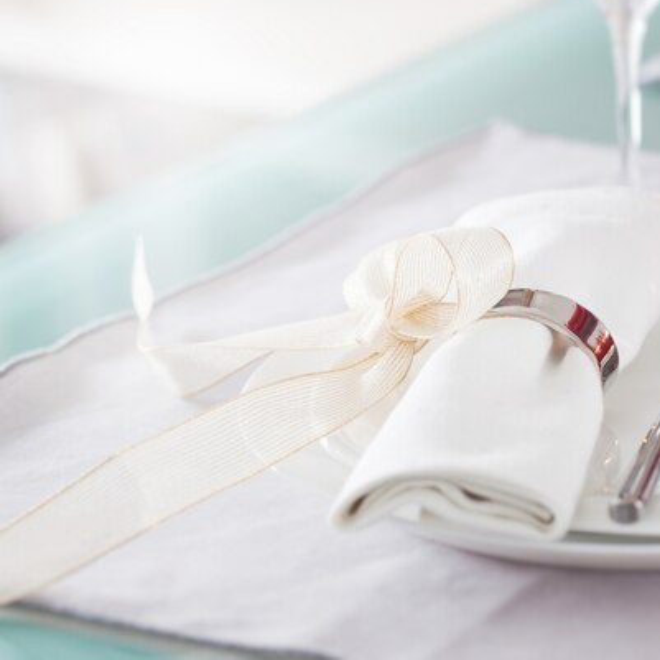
The distance from the silver napkin ring at (563, 323) to the folded white napkin at (512, 374) is 5.0 centimetres.
The silver napkin ring lies at roughly 84.0 centimetres from the camera.
Seen from the camera, the folded white napkin lies at a depth of 79.7 centimetres.
Relative to the camera, pixel (23, 483) sits at a depth of 86.2 centimetres.
The straight-line distance between pixel (23, 483) and pixel (489, 339) is 19.3 centimetres.
